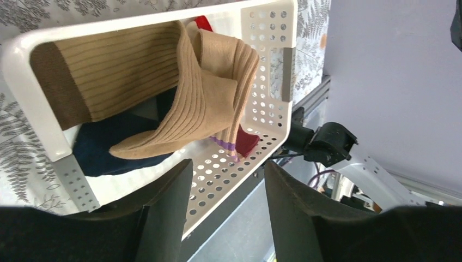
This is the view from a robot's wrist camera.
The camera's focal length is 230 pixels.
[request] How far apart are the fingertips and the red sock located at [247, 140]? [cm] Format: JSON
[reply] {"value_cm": 20.4}
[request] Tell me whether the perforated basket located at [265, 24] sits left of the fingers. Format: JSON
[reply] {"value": false}
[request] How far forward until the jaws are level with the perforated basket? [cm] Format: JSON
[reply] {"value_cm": 23.6}
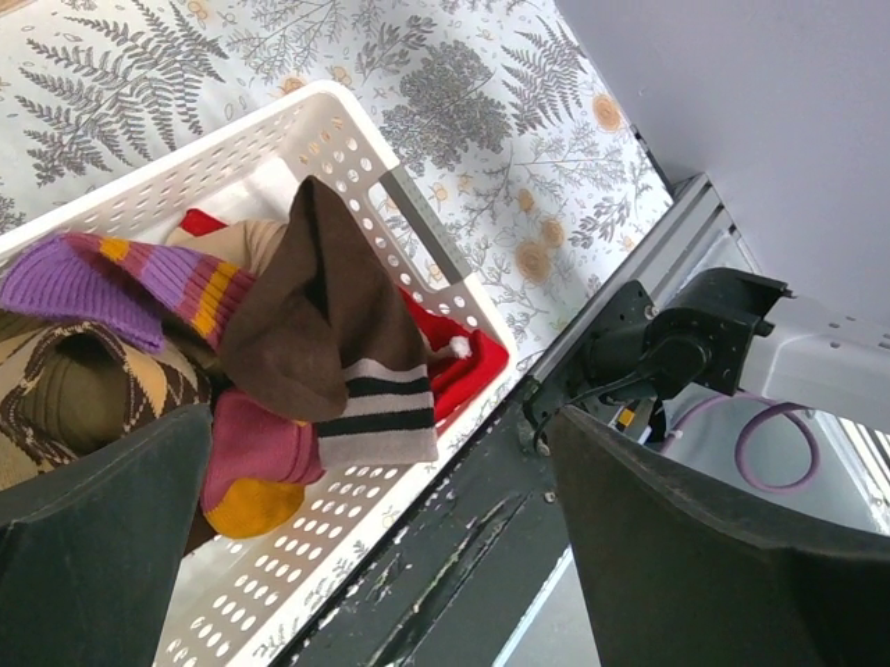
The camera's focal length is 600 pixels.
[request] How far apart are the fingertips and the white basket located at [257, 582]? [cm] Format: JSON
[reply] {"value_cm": 21.0}
